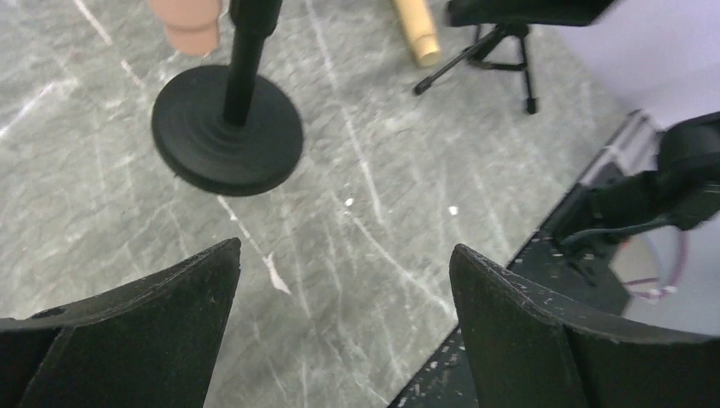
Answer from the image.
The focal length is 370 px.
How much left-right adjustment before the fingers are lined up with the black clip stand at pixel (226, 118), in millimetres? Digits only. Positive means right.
-91
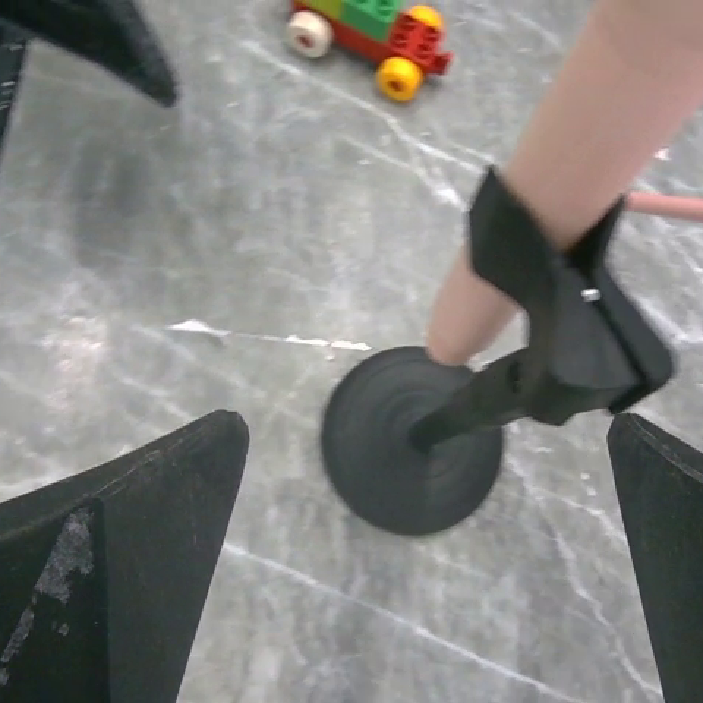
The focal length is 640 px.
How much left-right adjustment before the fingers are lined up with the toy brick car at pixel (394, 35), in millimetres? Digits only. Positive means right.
-29
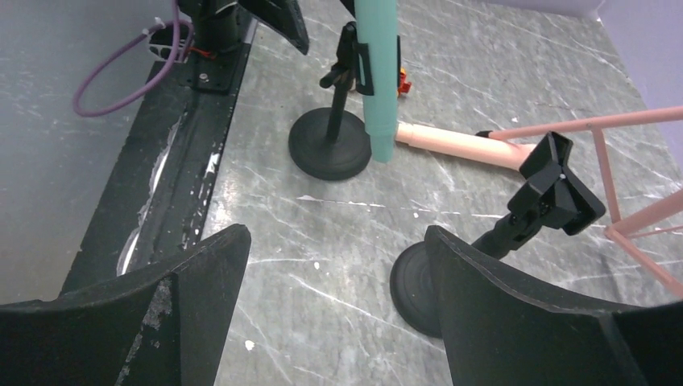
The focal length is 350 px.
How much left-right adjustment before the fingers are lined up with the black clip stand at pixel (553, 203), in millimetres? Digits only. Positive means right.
130
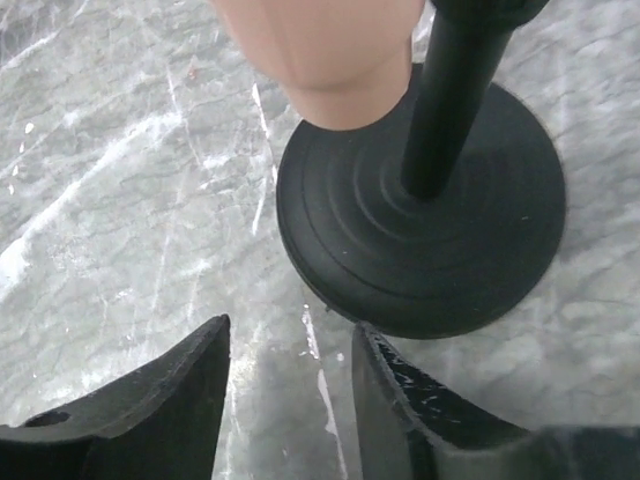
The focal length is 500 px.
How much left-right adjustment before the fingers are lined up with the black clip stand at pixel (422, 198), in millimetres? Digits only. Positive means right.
46
